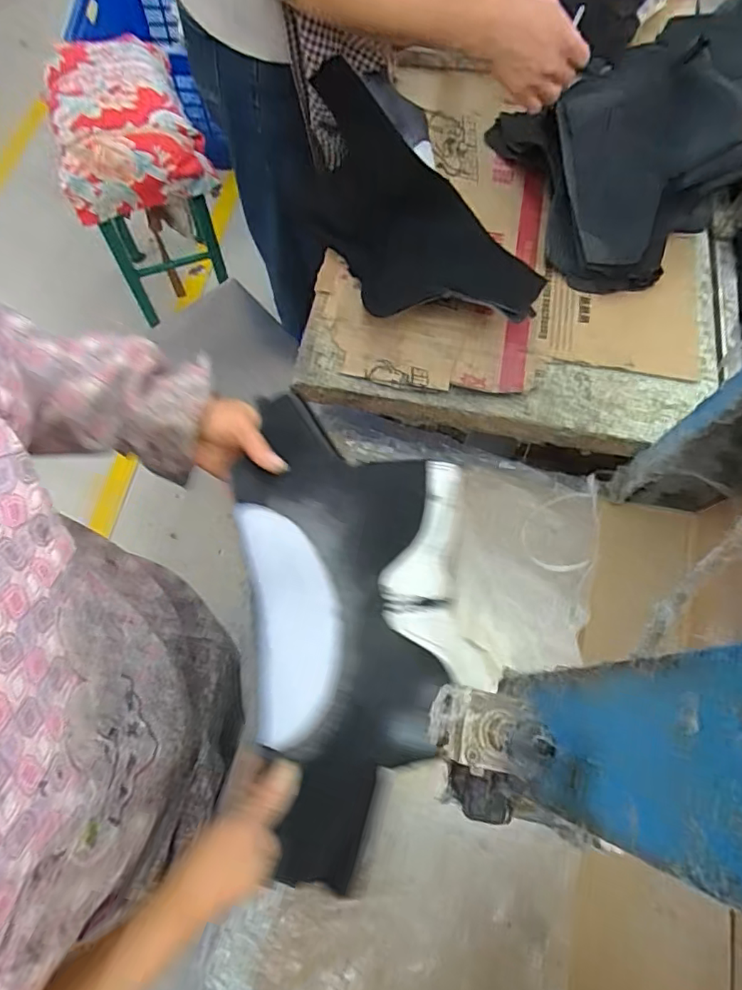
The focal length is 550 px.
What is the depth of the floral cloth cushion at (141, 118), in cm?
118.8
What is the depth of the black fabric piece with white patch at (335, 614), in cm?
44.2
